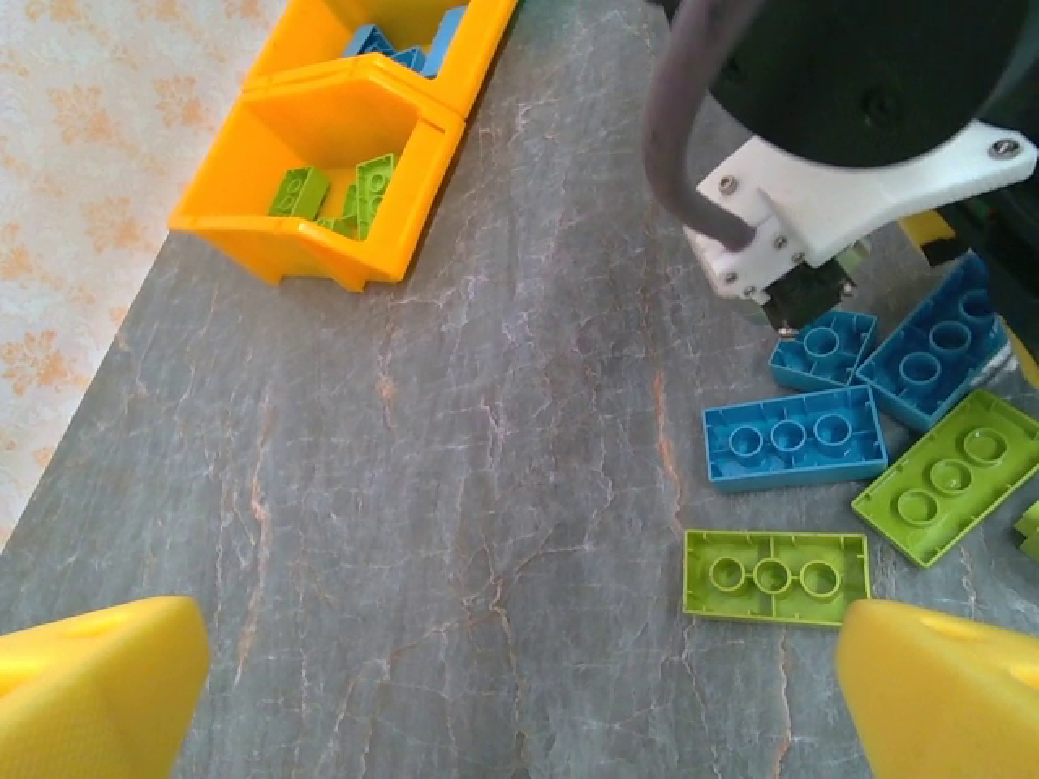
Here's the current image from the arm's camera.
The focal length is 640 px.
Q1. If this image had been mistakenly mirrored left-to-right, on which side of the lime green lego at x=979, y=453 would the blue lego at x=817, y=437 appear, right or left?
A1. Right.

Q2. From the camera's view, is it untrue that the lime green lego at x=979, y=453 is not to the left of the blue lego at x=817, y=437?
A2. No.

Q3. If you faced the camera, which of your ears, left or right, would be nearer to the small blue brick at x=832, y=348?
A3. Left.

